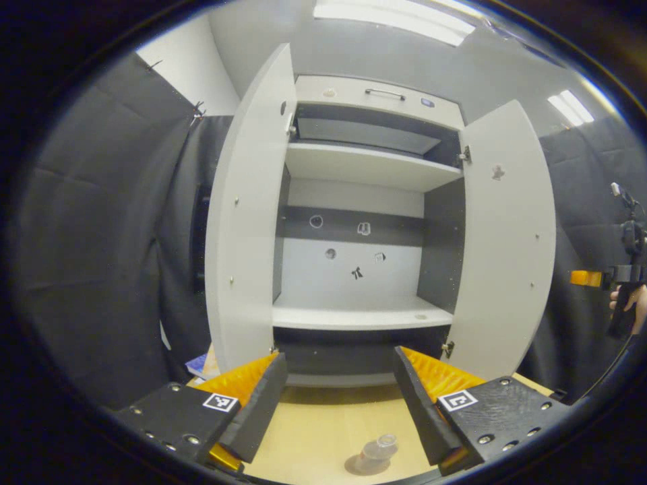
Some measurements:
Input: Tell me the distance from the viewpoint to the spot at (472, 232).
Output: 0.474 m.
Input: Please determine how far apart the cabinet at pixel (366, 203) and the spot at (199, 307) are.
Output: About 0.920 m, straight-line.
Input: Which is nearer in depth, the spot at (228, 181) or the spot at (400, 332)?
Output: That would be the spot at (228, 181).
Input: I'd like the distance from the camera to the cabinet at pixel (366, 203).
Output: Around 0.757 m.
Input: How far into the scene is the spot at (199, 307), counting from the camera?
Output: Roughly 0.871 m.
